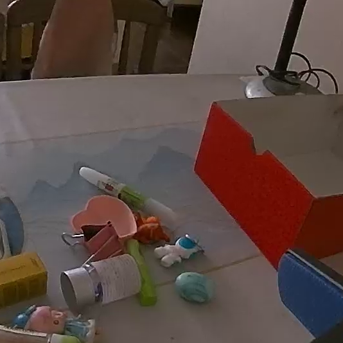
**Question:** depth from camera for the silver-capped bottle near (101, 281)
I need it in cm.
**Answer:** about 41.2 cm

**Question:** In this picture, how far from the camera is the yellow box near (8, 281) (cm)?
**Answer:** about 39.3 cm

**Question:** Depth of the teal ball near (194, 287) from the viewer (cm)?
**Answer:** about 45.1 cm

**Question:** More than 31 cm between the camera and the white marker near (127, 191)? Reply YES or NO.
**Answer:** YES

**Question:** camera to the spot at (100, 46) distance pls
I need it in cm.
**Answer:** about 124.3 cm

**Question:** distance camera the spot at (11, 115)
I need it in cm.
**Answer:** about 66.9 cm

